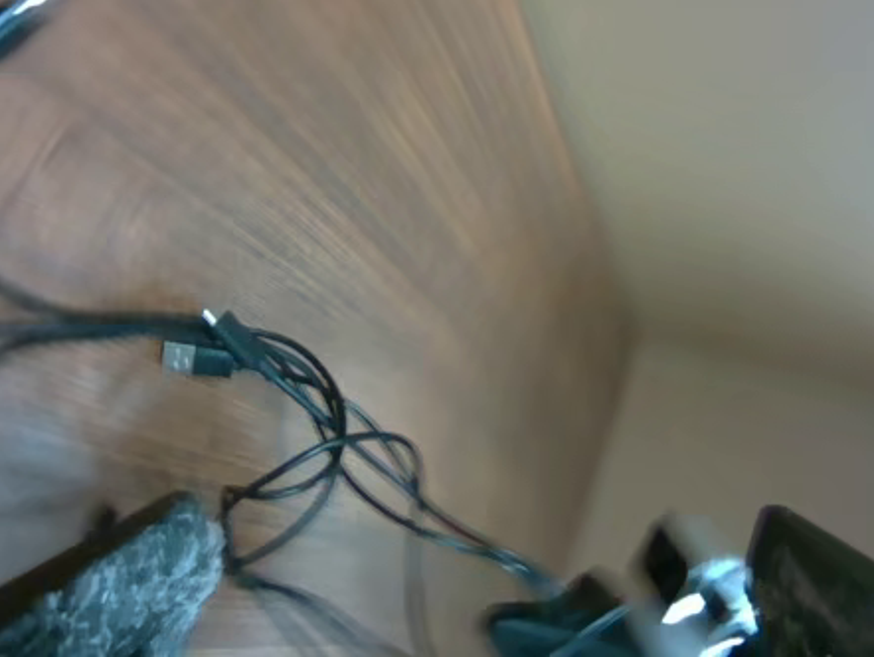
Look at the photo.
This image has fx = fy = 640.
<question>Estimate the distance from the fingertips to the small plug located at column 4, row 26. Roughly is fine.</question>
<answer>From the fingertips, the distance to the small plug located at column 4, row 26 comes to 0.21 m.</answer>
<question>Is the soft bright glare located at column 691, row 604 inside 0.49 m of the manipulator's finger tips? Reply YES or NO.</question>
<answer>YES</answer>
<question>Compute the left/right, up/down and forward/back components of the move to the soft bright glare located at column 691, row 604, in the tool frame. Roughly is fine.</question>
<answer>In the tool frame, the offset from the fingertips to the soft bright glare located at column 691, row 604 is 0.11 m to the right, 0.21 m down and 0.16 m forward.</answer>
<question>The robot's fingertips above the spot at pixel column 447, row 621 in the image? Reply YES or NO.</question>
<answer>YES.</answer>
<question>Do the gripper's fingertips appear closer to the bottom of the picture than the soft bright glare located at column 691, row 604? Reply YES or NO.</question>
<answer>NO.</answer>
